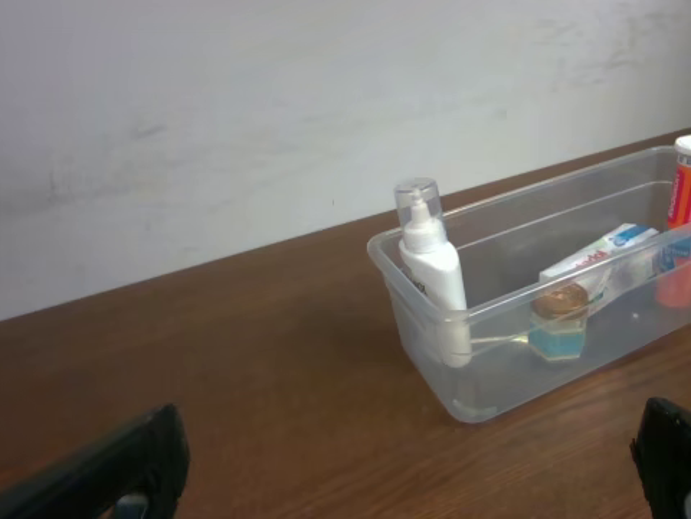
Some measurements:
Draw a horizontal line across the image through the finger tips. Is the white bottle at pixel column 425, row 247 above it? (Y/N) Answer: Y
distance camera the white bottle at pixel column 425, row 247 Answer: approx. 319 millimetres
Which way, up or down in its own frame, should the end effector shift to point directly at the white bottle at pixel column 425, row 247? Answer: down
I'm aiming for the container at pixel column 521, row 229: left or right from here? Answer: right
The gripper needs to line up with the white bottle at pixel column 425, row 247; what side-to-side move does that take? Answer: right by 7 millimetres
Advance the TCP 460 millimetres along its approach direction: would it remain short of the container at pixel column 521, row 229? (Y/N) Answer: N
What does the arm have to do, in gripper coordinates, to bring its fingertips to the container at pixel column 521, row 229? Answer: right by 94 millimetres / down by 86 millimetres / forward by 312 millimetres
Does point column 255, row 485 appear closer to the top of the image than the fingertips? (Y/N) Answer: N
